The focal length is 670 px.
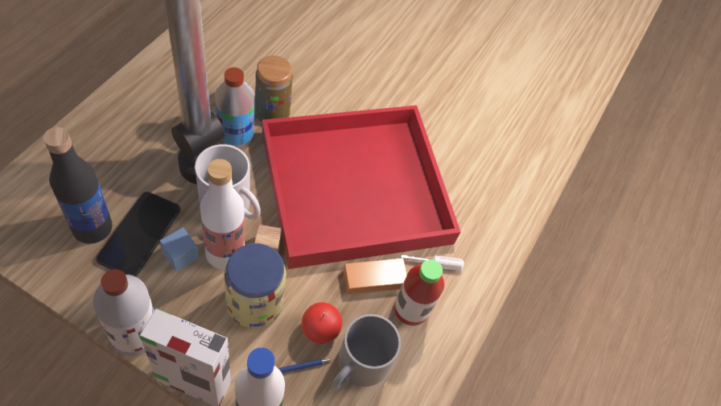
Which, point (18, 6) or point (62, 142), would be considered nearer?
point (62, 142)

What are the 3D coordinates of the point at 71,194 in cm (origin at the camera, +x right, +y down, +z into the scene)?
(-39.2, -1.1, 91.2)

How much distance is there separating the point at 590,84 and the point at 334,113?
54.7 centimetres

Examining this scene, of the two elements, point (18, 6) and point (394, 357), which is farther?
point (18, 6)

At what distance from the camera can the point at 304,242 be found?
107.8cm

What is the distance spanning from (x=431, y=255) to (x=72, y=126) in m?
0.641

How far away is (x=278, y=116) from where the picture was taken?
1.169 metres

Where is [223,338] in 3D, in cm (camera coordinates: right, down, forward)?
(-16.2, 16.0, 79.7)

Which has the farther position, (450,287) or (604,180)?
(604,180)

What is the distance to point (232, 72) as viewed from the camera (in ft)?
3.413

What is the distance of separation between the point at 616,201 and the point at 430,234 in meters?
1.211

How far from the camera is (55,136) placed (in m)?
0.850

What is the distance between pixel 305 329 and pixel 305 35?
0.622 meters

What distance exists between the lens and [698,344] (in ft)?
6.086

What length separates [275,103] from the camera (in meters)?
1.137

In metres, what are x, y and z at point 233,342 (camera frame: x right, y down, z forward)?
(-0.184, 0.203, 0.980)

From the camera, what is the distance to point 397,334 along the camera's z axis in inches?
36.77

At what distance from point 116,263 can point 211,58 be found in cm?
44.6

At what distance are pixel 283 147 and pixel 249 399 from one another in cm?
50.1

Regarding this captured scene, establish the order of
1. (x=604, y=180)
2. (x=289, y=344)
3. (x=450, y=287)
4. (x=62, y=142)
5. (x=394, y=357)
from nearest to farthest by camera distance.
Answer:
(x=62, y=142) → (x=394, y=357) → (x=289, y=344) → (x=450, y=287) → (x=604, y=180)

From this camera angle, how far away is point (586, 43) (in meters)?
1.423

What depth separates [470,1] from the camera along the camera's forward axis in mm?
1441

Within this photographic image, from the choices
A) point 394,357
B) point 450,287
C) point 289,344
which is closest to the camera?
point 394,357
